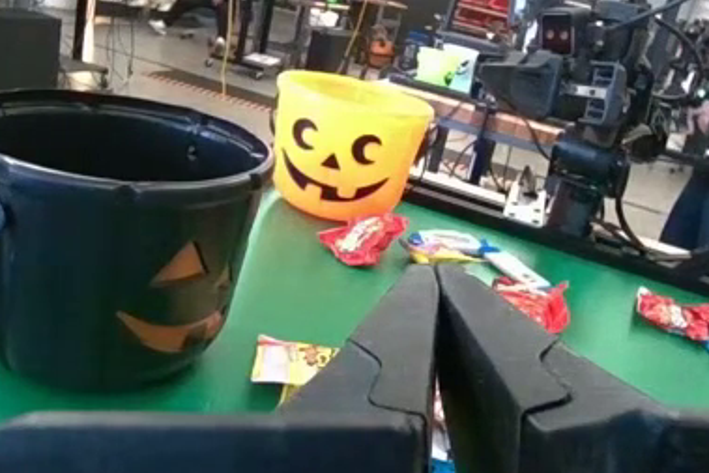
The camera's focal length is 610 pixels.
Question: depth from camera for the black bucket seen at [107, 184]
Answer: 0.267 m

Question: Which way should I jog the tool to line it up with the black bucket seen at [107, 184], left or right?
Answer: Left

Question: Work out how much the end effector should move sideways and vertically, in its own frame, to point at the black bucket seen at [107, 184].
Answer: 0.133 m left / 0.034 m down

